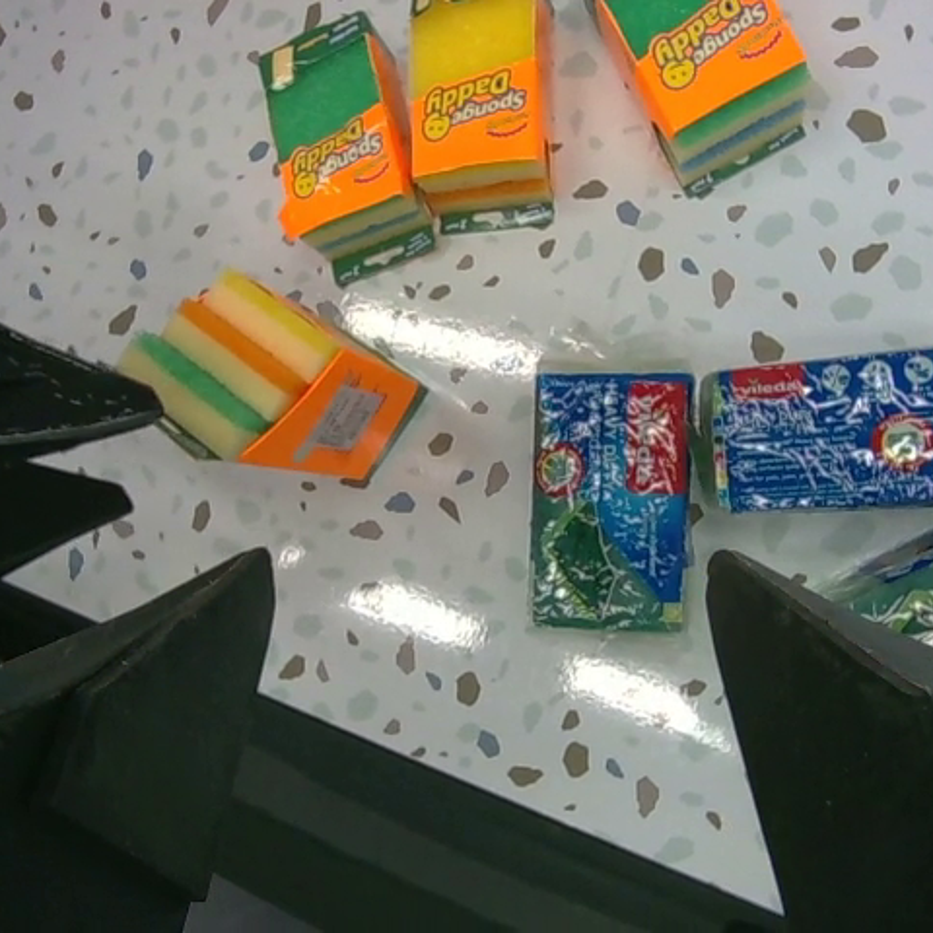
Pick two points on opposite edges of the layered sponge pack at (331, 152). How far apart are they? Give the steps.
Actual size ≈ 7.4 cm
Edges: (280, 165), (407, 135)
Apparent size = √((407 − 280)² + (165 − 135)²) = 130 px
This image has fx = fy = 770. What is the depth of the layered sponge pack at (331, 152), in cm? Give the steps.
Distance = focal length × actual size / apparent size = 770 × 7.4 / 130 = 43.8 cm
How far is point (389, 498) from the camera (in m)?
0.452
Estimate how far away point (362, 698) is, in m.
0.447
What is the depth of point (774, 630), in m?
0.114
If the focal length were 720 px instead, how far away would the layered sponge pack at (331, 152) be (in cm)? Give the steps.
Distance = focal length × actual size / apparent size = 720 × 7.4 / 130 = 41.0 cm
